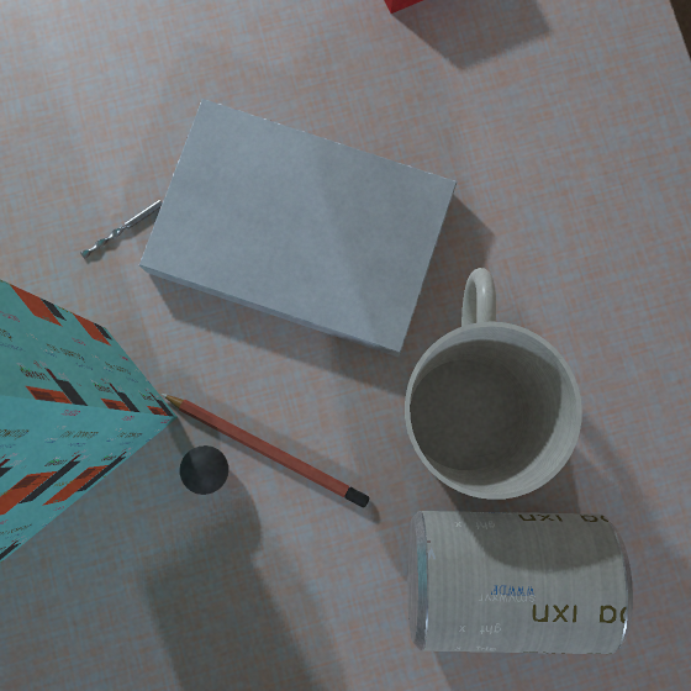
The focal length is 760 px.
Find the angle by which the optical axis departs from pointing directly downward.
7°
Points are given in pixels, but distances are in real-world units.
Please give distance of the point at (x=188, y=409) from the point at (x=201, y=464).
1.6 inches
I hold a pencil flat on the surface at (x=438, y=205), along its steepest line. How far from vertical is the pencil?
90°
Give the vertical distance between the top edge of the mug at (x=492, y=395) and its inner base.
3.5 inches
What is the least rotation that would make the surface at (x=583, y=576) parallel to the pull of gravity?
76°
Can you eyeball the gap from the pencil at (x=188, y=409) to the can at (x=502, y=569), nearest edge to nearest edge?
1.1 inches
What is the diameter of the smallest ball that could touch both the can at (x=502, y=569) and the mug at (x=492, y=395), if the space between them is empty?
0.6 inches
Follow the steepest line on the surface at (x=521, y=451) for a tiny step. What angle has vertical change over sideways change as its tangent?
85°
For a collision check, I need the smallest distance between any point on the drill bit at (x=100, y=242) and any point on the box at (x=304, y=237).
0.2 inches
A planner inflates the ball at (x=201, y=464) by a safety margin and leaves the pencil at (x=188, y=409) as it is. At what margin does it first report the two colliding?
0.4 inches
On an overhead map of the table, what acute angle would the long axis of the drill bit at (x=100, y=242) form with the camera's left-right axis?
36°
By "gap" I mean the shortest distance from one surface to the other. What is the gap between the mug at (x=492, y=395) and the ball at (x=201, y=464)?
4.3 inches
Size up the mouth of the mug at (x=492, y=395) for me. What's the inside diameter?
3.3 inches
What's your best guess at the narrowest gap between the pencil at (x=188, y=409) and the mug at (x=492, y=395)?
1.6 inches
